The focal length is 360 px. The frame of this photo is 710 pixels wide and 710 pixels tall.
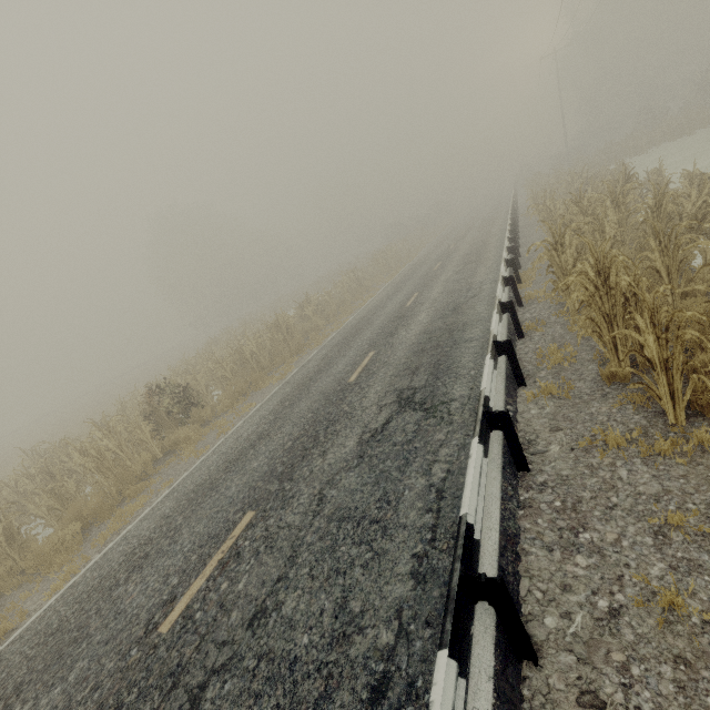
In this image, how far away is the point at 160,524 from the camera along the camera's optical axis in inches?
263

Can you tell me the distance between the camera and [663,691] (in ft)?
7.38

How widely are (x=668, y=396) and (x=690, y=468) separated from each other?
81cm

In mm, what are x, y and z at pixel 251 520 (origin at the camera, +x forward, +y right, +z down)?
(5375, -1571, 2511)

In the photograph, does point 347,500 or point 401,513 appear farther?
point 347,500

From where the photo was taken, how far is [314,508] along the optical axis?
5000mm

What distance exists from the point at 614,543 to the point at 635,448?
129cm

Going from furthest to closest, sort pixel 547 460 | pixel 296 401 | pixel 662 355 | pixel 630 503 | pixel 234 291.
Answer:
pixel 234 291, pixel 296 401, pixel 547 460, pixel 662 355, pixel 630 503

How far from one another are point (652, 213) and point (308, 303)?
16.0 meters

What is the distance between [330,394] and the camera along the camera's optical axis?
8773 mm

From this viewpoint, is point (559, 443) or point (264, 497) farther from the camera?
point (264, 497)

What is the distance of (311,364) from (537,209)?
9.79 m

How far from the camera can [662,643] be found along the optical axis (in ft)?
8.03

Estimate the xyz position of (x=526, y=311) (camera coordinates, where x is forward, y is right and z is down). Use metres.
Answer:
(8.79, 4.24, -1.08)

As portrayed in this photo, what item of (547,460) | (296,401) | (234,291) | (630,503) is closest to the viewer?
(630,503)

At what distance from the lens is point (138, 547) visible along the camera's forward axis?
626 centimetres

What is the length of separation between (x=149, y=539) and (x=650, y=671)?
699 cm

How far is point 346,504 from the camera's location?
4.81 metres

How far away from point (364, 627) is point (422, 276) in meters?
16.8

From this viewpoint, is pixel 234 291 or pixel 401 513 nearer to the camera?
pixel 401 513

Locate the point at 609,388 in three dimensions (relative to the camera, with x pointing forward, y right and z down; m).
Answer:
(4.99, 3.58, 0.48)
